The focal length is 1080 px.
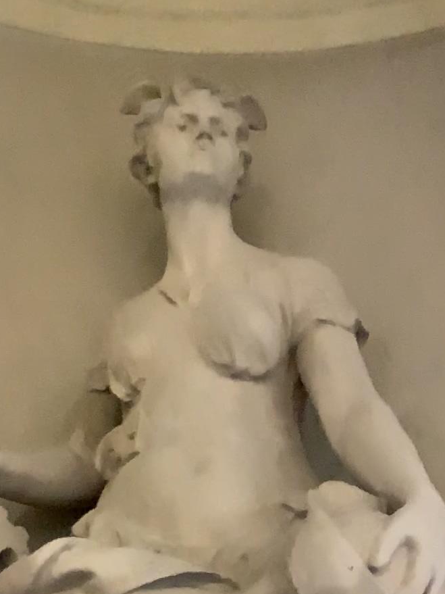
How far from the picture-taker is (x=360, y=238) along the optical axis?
3875mm

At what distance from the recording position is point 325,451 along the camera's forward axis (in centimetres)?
326

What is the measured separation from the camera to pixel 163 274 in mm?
3550

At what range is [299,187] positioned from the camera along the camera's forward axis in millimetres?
4056

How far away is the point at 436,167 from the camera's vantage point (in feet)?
12.8

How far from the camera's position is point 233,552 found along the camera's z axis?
8.58ft

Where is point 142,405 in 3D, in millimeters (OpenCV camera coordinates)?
(-226, 306, 3044)

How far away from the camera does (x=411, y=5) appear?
4242 millimetres

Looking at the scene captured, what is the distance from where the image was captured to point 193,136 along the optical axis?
10.9 ft

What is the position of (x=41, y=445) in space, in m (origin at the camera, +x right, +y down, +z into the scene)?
(-0.60, 0.49, 3.53)

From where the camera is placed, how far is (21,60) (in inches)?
166

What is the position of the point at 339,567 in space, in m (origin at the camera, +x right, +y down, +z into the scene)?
(0.25, 0.57, 2.23)
